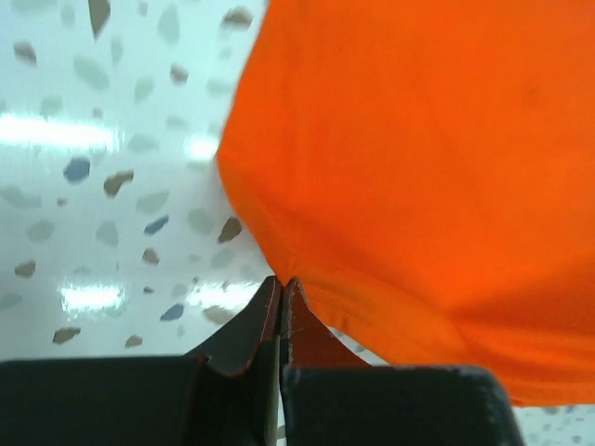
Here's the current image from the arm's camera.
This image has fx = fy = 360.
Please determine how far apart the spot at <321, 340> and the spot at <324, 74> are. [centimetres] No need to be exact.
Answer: 20 centimetres.
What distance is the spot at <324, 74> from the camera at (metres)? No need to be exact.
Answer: 0.24 metres.
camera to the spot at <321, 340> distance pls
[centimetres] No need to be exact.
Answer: 8 centimetres.
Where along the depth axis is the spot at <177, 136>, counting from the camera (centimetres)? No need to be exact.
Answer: 22 centimetres.
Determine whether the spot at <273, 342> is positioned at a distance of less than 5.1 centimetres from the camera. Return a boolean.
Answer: False
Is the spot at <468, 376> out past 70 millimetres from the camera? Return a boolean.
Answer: False
